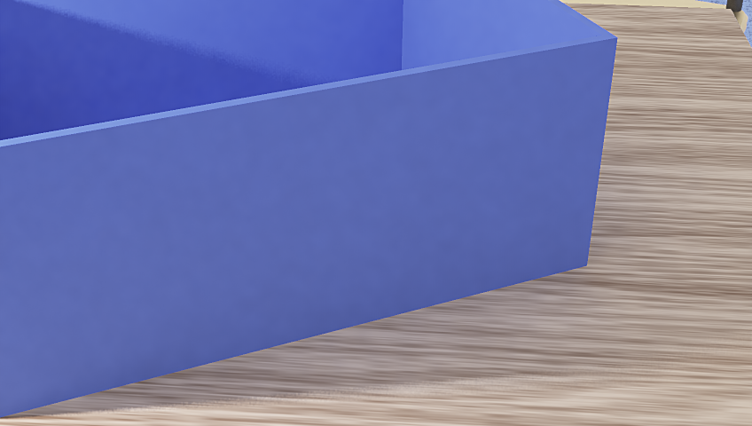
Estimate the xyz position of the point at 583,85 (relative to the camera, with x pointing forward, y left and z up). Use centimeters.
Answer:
(69.7, -12.9, 7.9)

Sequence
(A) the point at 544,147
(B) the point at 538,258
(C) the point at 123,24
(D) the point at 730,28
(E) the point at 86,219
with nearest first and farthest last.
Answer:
(E) the point at 86,219 → (A) the point at 544,147 → (B) the point at 538,258 → (C) the point at 123,24 → (D) the point at 730,28

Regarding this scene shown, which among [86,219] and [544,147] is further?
[544,147]

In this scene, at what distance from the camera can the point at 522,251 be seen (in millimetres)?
746

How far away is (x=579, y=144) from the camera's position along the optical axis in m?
0.720

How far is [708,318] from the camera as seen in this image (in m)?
0.729

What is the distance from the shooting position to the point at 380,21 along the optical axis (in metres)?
0.957

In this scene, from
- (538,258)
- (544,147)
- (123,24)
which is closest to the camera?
(544,147)

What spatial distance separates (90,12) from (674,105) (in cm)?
50.6

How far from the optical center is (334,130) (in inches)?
25.12

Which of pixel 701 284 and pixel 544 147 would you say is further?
pixel 701 284

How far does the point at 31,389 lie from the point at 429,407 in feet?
0.751

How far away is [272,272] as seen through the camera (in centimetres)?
67.0

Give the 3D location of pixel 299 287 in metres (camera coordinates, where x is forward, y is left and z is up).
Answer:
(0.684, 0.047, -0.046)

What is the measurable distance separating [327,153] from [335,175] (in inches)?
0.63

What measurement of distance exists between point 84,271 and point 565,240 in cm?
32.2

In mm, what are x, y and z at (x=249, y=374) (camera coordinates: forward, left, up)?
(675, 76, -98)

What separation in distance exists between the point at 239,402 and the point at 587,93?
286 mm

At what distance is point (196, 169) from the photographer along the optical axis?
24.16 inches

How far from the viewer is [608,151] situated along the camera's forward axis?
3.022 feet

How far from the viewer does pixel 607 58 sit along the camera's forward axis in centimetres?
69.4

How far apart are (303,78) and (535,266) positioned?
0.299 m

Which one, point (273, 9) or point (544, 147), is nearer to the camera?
point (544, 147)
